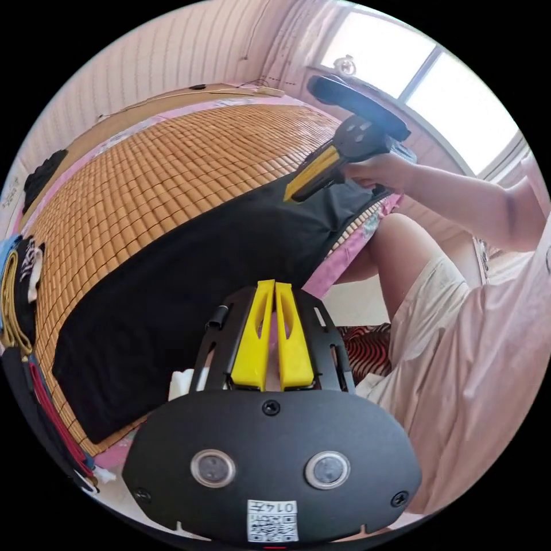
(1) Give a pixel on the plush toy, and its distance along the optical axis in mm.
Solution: not visible
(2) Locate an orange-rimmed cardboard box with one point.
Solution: no orange-rimmed cardboard box visible
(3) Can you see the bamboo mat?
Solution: yes
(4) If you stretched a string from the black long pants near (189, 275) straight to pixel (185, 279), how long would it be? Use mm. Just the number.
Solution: 9
